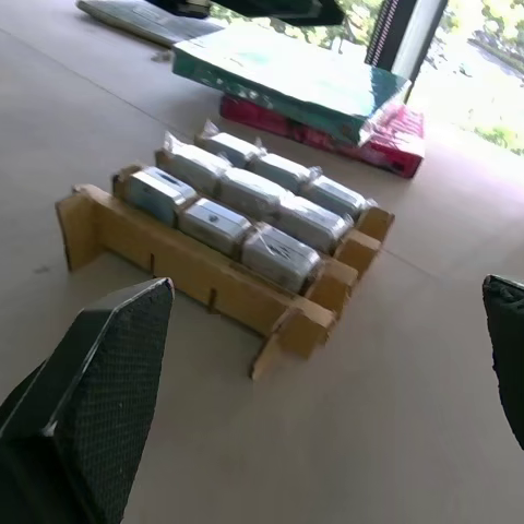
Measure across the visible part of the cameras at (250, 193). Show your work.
True size ≈ 4.8 cm
Edges: (220, 177), (279, 208)
Size in the image = √((279 - 220)² + (208 - 177)²) = 67 px
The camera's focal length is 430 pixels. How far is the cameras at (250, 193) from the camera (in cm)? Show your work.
Distance = focal length × true size / size in the image = 430 × 4.8 / 67 = 30.8 cm
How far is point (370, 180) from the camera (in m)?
0.460
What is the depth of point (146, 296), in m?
0.086
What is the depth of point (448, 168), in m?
0.534
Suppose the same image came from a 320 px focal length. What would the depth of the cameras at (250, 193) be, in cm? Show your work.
Distance = focal length × true size / size in the image = 320 × 4.8 / 67 = 22.9 cm
